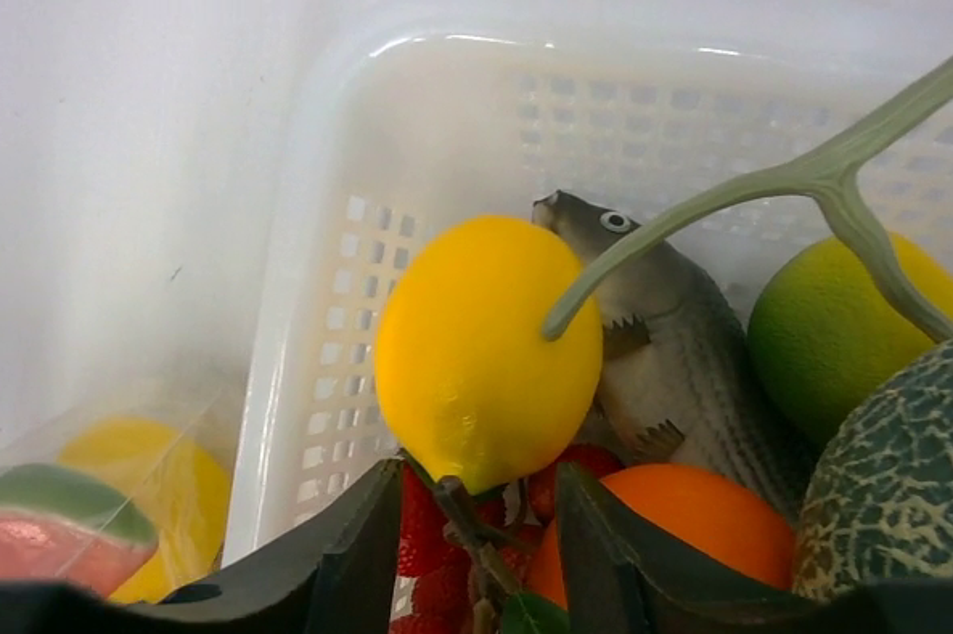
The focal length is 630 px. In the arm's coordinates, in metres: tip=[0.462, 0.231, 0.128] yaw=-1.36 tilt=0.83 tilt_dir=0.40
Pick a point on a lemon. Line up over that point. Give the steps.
Lemon: at (482, 400)
Going straight down, the gripper lands at: (482, 468)
Offset right in the image ≈ 0.000 m
Offset up in the image ≈ 0.016 m
Image right, in the arm's axes = (cos(yaw), sin(yaw)) = (cos(-1.36), sin(-1.36)) = (0.209, -0.978)
Image up, in the arm's axes = (-sin(yaw), cos(yaw)) = (0.978, 0.209)
Move = offset right × image right + offset up × image up = 0.000 × (0.209, -0.978) + 0.016 × (0.978, 0.209) = (0.016, 0.003) m
New position = tip + move = (0.462, 0.231) + (0.016, 0.003) = (0.478, 0.234) m
Distance to move = √(0.016² + 0.003²) = 0.016 m
Lined up already (within 0.02 m)? 0.016 < 0.02, so yes
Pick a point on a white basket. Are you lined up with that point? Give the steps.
White basket: at (442, 113)
Going straight down, the gripper lands at: (482, 468)
Offset right in the image ≈ -0.014 m
Offset up in the image ≈ 0.094 m
Image right, in the arm's axes = (cos(yaw), sin(yaw)) = (cos(-1.36), sin(-1.36)) = (0.209, -0.978)
Image up, in the arm's axes = (-sin(yaw), cos(yaw)) = (0.978, 0.209)
Move = offset right × image right + offset up × image up = -0.014 × (0.209, -0.978) + 0.094 × (0.978, 0.209) = (0.089, 0.033) m
New position = tip + move = (0.462, 0.231) + (0.089, 0.033) = (0.551, 0.264) m
Distance to move = √(0.089² + 0.033²) = 0.095 m
Lined up (within 0.02 m)? 0.095 ≥ 0.02, so no
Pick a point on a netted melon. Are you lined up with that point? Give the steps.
Netted melon: at (897, 506)
Going straight down, the gripper lands at: (482, 468)
Offset right in the image ≈ 0.078 m
Offset up in the image ≈ 0.002 m
Image right, in the arm's axes = (cos(yaw), sin(yaw)) = (cos(-1.36), sin(-1.36)) = (0.209, -0.978)
Image up, in the arm's axes = (-sin(yaw), cos(yaw)) = (0.978, 0.209)
Move = offset right × image right + offset up × image up = 0.078 × (0.209, -0.978) + 0.002 × (0.978, 0.209) = (0.018, -0.076) m
New position = tip + move = (0.462, 0.231) + (0.018, -0.076) = (0.480, 0.155) m
Distance to move = √(0.018² + (-0.076)²) = 0.078 m
Lined up (within 0.02 m)? 0.078 ≥ 0.02, so no
